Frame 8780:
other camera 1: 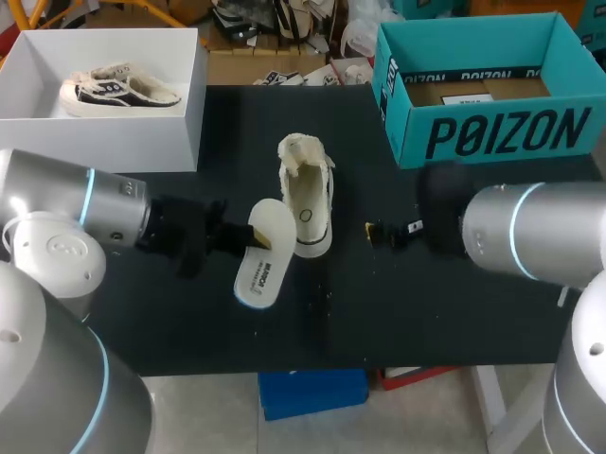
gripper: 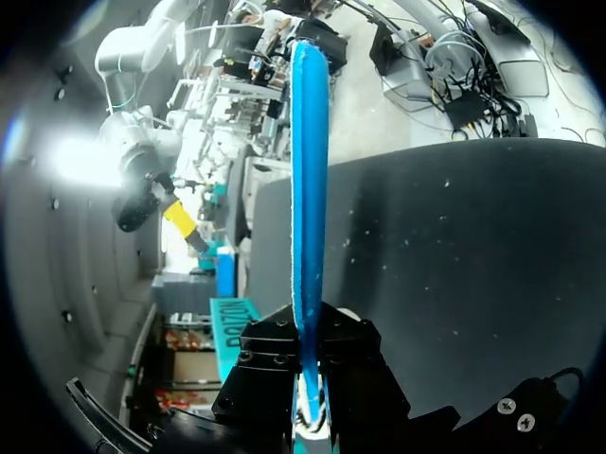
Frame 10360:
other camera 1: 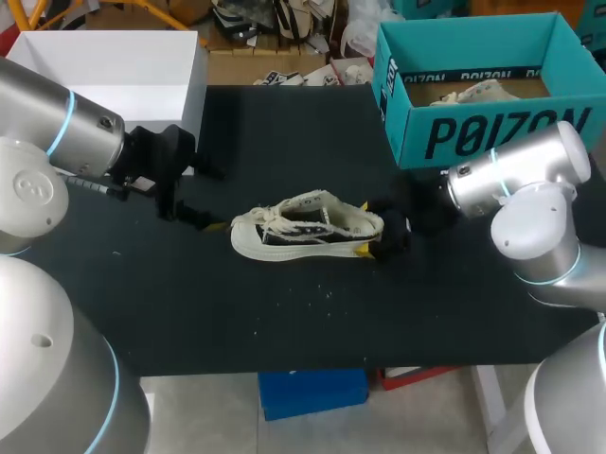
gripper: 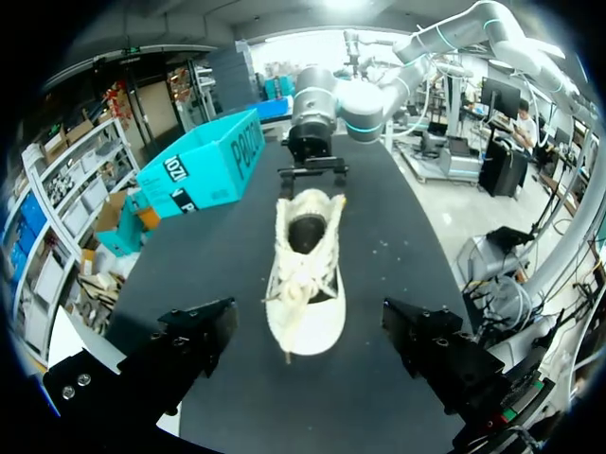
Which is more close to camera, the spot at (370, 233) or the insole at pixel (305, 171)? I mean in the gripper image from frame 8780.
The insole at pixel (305, 171) is the nearer one.
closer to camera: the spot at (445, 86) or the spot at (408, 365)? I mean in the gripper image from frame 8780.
The spot at (408, 365) is the nearer one.
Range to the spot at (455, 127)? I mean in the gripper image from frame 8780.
23.2 inches.
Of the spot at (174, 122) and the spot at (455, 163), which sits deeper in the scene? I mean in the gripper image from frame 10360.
the spot at (174, 122)
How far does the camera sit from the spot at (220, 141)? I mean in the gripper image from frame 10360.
About 14.3 inches.
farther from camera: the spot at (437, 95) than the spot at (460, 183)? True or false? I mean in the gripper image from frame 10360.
True
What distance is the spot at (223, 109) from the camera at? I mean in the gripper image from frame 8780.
117.8 inches, roughly.
